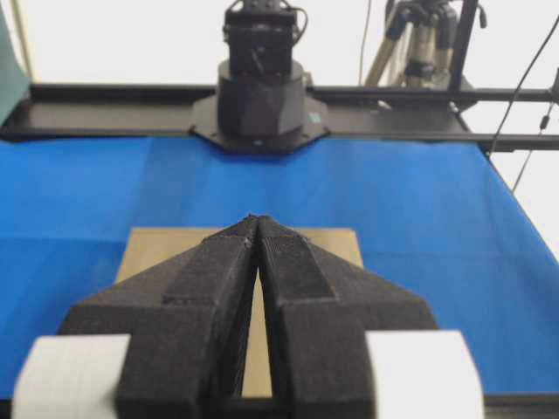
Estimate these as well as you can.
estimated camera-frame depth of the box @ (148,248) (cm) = 53
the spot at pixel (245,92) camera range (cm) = 86
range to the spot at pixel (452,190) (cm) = 80
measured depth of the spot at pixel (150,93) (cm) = 111
